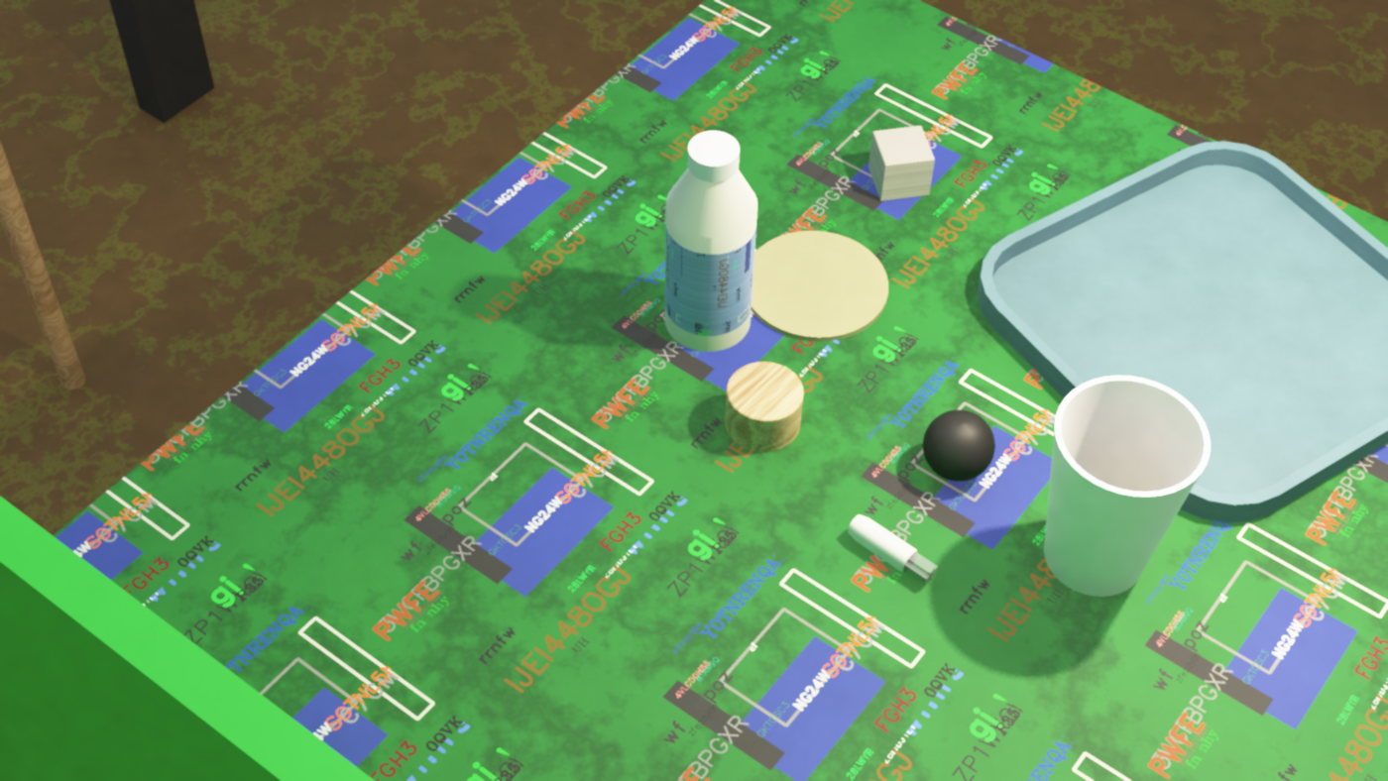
What distance is the cylinder at (763, 406) from the camera at?
A: 0.56 meters
B: 1.12 meters
Answer:
B: 1.12 meters
How much distance separates the camera from the cube at (901, 163)?
A: 2.70 meters
B: 1.25 meters
Answer:
B: 1.25 meters
Find the distance between the plug at (891, 549) and the camera.
A: 0.64 meters
B: 1.08 meters
Answer:
B: 1.08 meters
distance from camera to the coaster at (817, 285)?
A: 9.83 meters
B: 2.45 meters
C: 4.90 meters
D: 1.22 meters
Answer:
D: 1.22 meters
Distance of the surface at (1339, 245) from the lens?
A: 4.03 meters
B: 1.25 meters
C: 2.25 meters
D: 7.21 meters
Answer:
B: 1.25 meters
